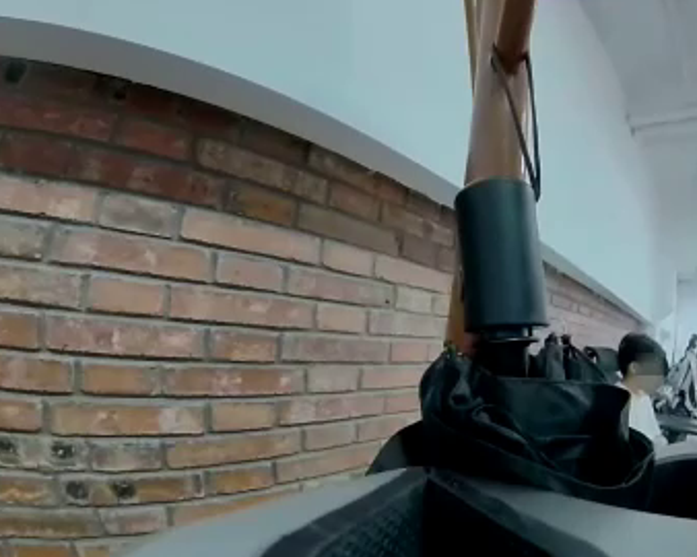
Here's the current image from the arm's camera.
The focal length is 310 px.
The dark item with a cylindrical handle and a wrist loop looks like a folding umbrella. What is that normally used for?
Keeping off the rain

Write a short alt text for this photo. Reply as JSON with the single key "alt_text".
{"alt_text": "A black object with a cylindrical handle and bunched fabric in front of a brick wall, with a person in the background"}

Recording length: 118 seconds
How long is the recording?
118 seconds

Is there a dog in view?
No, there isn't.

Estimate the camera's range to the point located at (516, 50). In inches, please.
5.2

